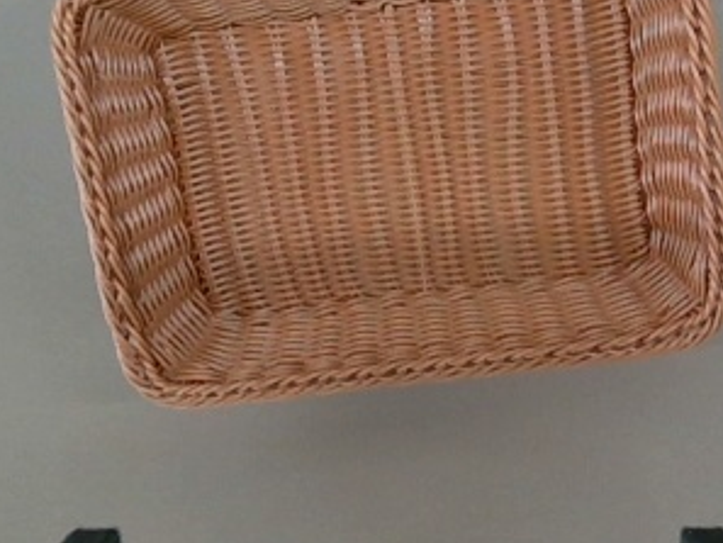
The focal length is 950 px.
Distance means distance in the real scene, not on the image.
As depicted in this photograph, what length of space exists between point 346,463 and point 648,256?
229mm

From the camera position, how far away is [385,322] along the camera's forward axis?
560mm

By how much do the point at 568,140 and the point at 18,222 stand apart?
1.100 feet

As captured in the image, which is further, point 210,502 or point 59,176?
point 210,502

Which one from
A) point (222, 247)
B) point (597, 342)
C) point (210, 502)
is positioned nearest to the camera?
point (597, 342)

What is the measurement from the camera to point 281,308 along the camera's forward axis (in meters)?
0.59

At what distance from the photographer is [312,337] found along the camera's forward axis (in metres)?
0.56

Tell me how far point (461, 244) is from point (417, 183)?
0.04 metres

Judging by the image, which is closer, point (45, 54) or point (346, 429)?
point (45, 54)

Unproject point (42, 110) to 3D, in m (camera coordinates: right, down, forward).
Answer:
(-0.188, -0.096, 0.576)

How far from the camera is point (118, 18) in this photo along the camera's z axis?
1.696 feet

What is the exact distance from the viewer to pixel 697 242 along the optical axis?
505 mm

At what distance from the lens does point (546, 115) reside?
0.54 metres

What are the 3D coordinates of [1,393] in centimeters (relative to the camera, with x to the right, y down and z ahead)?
(-22.3, 7.5, 62.3)

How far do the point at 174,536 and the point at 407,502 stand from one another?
0.499ft

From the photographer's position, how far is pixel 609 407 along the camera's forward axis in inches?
22.97

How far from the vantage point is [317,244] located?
1.881 feet

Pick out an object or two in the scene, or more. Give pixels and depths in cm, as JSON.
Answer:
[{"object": "brown basket", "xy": [142, 305], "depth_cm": 55.0}]
